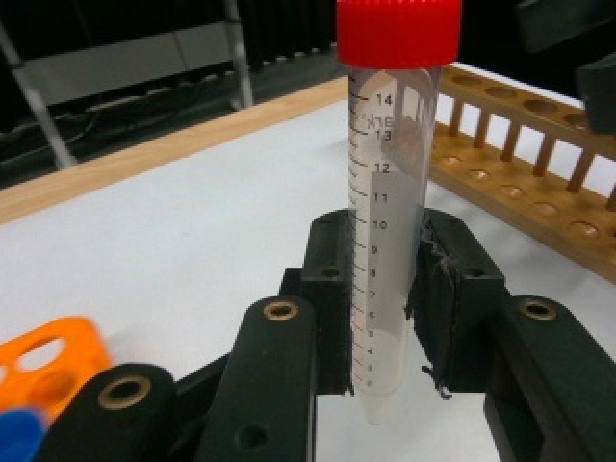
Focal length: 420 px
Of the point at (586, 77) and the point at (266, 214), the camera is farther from the point at (266, 214).
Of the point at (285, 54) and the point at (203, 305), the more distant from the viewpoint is the point at (285, 54).
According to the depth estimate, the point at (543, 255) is 28 centimetres from the camera.
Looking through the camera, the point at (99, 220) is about 34 centimetres away.
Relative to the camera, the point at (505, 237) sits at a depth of 30 centimetres.
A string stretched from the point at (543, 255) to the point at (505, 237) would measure 3 centimetres.
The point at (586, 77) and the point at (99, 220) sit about 33 centimetres from each other.
